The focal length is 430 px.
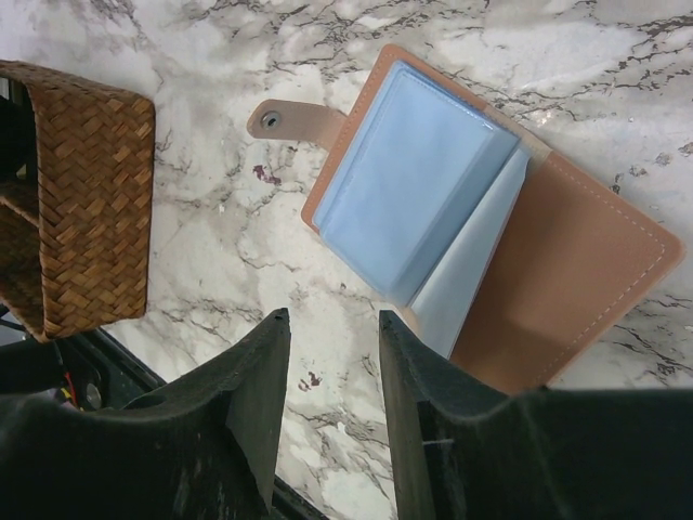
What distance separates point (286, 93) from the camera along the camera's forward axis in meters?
0.246

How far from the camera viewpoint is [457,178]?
183 millimetres

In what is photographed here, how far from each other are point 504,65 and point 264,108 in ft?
0.352

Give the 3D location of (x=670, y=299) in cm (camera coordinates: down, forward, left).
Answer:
(1.4, 15.6, -11.9)

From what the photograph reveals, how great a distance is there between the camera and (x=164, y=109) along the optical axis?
31.6 cm

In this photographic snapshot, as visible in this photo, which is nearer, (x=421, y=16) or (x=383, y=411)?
(x=421, y=16)

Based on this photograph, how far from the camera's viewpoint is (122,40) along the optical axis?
33.3cm

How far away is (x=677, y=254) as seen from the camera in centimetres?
14.2

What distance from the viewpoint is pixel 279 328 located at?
126 mm

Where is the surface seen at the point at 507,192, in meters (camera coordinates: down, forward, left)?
(-0.029, 0.176, -0.065)

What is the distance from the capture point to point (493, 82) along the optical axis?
0.589 ft

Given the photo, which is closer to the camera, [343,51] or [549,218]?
[549,218]

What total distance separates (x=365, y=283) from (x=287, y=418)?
4.84 inches

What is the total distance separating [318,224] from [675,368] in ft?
0.564

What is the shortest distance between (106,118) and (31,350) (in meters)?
0.317

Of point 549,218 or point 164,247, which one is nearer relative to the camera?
point 549,218

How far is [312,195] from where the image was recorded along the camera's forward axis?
0.241 m
